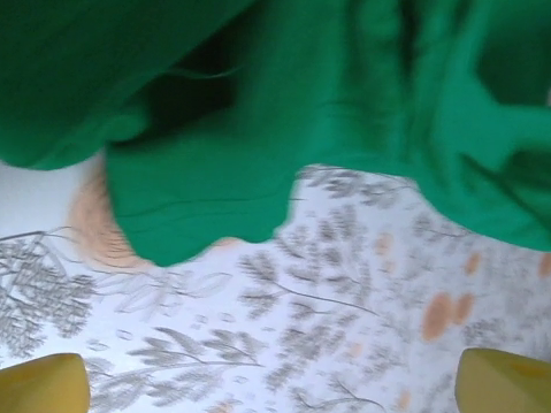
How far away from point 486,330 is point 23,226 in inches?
15.50

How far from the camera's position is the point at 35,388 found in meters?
0.075

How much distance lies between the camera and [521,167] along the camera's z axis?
0.252 m

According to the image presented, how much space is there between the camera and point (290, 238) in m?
0.216

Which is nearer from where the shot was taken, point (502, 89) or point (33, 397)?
point (33, 397)

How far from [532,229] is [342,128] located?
0.120m

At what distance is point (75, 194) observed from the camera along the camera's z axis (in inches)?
5.72

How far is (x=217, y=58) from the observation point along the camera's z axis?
0.137 m

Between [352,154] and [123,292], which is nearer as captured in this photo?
[123,292]

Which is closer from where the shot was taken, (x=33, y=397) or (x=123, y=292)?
(x=33, y=397)

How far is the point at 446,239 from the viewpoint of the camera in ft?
1.045

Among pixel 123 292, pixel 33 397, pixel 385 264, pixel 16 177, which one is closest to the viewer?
pixel 33 397

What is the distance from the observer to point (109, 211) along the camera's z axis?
15.4 cm

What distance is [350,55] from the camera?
172 mm

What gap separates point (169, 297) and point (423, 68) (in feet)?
0.429

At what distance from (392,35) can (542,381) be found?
0.131 meters

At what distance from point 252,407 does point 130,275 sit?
0.346 feet

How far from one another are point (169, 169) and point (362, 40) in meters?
0.089

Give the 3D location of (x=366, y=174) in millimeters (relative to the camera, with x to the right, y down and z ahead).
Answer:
(49, -17, 243)

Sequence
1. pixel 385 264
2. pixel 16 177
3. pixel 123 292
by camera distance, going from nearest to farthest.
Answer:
1. pixel 16 177
2. pixel 123 292
3. pixel 385 264

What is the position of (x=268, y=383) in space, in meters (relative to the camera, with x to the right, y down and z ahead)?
(-0.004, 0.091, 0.229)

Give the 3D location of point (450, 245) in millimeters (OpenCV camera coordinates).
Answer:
(126, 28, 324)

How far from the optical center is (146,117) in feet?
0.426
